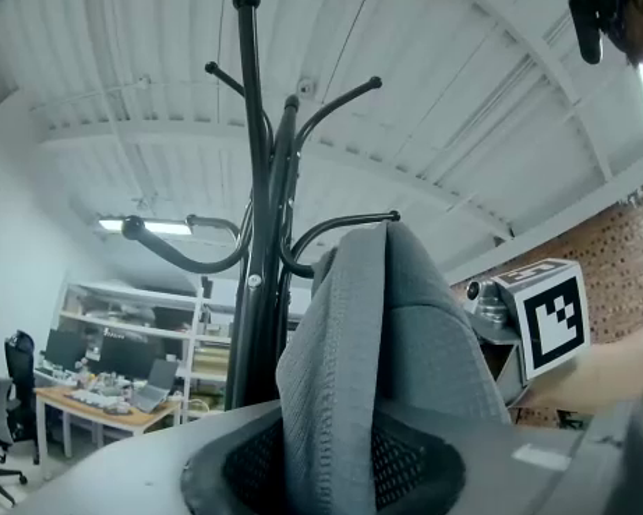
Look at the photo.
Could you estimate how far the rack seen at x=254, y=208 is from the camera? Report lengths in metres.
0.189 metres.
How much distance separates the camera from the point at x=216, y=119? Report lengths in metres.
1.384 metres.
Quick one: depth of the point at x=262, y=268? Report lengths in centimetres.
18.0 centimetres.
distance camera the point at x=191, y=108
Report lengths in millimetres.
1268 millimetres.
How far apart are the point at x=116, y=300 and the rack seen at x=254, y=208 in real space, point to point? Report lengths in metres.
3.701 metres.
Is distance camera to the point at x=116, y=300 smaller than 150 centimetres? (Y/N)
N.
